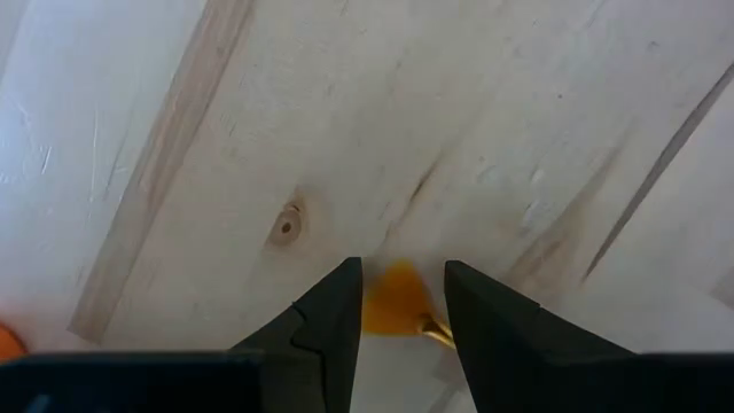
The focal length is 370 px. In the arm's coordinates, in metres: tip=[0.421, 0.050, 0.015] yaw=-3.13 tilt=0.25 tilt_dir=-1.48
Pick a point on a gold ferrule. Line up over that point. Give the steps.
Gold ferrule: pixel (436, 334)
Going straight down, the gripper lands at: (404, 274)
Offset right in the picture ~ 0.010 m
Offset up in the picture ~ -0.019 m
Picture right, in the arm's axes = (cos(yaw), sin(yaw)) = (cos(-3.13), sin(-3.13)) = (-1.000, -0.012)
Picture up, in the arm's axes = (-sin(yaw), cos(yaw)) = (0.012, -1.000)
Move = offset right * picture right + offset up * picture up = 0.010 * (-1.000, -0.012) + (-0.019) * (0.012, -1.000) = (-0.010, 0.019) m
Goal = tip + move = (0.421, 0.050) + (-0.010, 0.019) = (0.411, 0.069) m
Length of the move = sqrt((-0.010)**2 + 0.019**2) = 0.021 m
Lined up before the move (within 0.02 m)? 0.021 >= 0.02, so no
